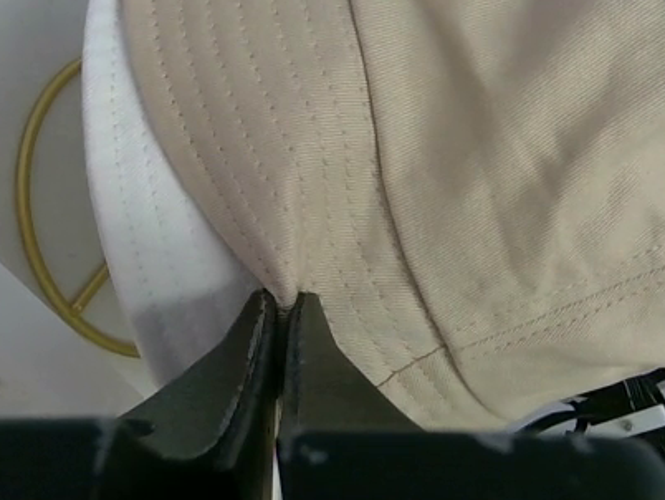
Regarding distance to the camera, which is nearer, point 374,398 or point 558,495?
point 558,495

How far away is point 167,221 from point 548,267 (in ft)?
0.271

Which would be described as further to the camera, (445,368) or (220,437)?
(445,368)

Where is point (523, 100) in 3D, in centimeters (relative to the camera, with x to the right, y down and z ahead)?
(3.9, -3.1, 13.4)

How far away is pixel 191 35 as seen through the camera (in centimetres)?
14.1

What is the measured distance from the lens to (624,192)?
0.451 ft

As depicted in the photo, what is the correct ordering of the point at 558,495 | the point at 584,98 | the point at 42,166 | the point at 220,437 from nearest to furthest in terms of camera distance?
1. the point at 558,495
2. the point at 220,437
3. the point at 584,98
4. the point at 42,166

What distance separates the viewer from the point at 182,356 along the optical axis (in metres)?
0.142

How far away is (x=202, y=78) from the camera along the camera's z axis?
0.457 ft

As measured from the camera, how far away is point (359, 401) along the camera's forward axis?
84 mm

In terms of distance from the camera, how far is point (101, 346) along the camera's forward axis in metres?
0.273

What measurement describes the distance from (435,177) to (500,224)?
0.056ft

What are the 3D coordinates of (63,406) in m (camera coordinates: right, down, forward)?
(-0.060, 0.035, 0.143)

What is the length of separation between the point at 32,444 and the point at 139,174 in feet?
0.366

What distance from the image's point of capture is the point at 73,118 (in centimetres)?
26.6

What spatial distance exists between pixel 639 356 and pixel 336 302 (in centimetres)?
7.3

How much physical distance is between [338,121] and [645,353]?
9.0 centimetres

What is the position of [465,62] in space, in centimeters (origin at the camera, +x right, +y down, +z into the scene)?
(2.8, -4.0, 13.9)

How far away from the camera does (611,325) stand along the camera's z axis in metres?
0.148

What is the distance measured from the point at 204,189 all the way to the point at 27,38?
158mm

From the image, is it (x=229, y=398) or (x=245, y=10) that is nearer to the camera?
(x=229, y=398)

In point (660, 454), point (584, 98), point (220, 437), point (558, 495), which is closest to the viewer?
point (558, 495)

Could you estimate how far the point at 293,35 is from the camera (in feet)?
0.462
